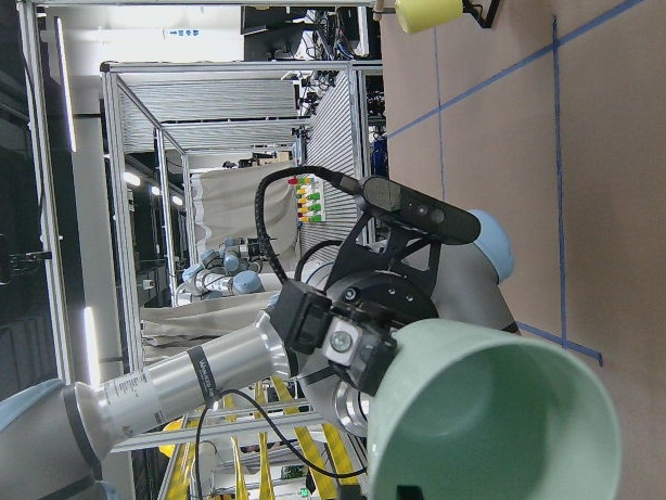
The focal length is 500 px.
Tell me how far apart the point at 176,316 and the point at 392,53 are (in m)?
1.273

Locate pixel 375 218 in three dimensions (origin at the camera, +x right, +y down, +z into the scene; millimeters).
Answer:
(31, -23, 364)

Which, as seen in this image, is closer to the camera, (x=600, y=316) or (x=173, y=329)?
(x=600, y=316)

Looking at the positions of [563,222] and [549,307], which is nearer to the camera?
[563,222]

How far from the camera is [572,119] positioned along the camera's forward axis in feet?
2.071

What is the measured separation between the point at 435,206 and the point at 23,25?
53.25 inches

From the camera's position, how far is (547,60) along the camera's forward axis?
26.41 inches

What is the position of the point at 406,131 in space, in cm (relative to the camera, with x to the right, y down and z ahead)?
(18.5, -30.0, 126.9)

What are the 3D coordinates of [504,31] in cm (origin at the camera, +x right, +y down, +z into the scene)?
(26.4, -33.5, 76.8)

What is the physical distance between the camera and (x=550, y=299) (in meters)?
0.712

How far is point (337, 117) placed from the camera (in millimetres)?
2339

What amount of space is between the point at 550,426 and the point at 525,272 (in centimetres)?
57.4

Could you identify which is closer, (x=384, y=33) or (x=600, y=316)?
(x=600, y=316)

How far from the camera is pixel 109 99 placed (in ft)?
6.203

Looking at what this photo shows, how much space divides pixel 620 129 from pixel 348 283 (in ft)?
1.321

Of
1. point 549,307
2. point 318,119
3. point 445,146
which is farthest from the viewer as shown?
point 318,119

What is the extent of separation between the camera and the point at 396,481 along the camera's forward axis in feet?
0.780

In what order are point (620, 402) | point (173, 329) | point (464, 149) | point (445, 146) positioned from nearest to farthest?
1. point (620, 402)
2. point (464, 149)
3. point (445, 146)
4. point (173, 329)

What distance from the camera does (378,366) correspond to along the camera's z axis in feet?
0.783

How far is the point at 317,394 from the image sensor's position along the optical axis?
548 millimetres

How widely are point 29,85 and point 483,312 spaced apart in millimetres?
1327

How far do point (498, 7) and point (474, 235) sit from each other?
0.577 metres

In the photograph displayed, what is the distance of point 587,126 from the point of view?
60.5 centimetres
